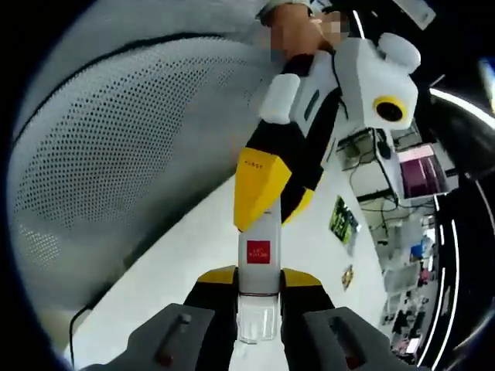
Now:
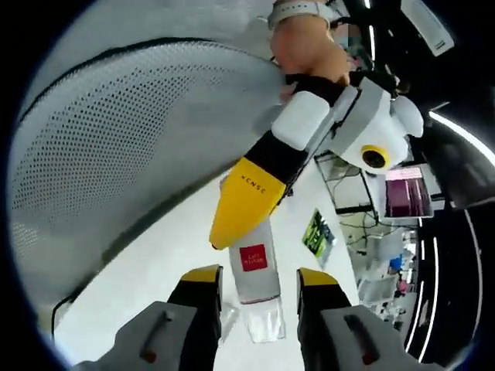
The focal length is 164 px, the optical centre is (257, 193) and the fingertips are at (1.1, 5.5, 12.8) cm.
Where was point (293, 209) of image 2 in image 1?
[317, 198]
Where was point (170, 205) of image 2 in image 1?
[191, 205]
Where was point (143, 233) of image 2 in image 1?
[165, 235]
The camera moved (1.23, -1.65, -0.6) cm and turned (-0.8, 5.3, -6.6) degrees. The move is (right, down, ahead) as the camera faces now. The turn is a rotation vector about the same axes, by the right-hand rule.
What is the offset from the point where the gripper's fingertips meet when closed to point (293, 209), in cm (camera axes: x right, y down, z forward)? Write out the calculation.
Same point in image 1: (317, 198)
Lens distortion: small
With the camera's turn undone = (317, 198) rotated by (0.8, -5.3, 6.6) degrees = (300, 201)
Parallax in y = 201 - 209 = -8 px, too small to triangulate
Depth by eye ≈ 35.8 cm
Right of the camera ≈ 8.0 cm
Down from the camera ≈ 3.6 cm
Offset = (right, down, depth) - fingertips = (8.0, 3.6, 35.8) - (1.1, 5.5, 12.8) = (6.9, -1.9, 23.0) cm
Between the fingers? no
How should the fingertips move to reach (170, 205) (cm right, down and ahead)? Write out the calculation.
Same point in image 1: (191, 205)
Lens distortion: too large to triangulate
Depth by eye ≈ 20.6 cm
Right of the camera ≈ -12.2 cm
Down from the camera ≈ 1.7 cm
Offset = (right, down, depth) - fingertips = (-12.2, 1.7, 20.6) - (1.1, 5.5, 12.8) = (-13.3, -3.8, 7.8) cm
Between the fingers? no
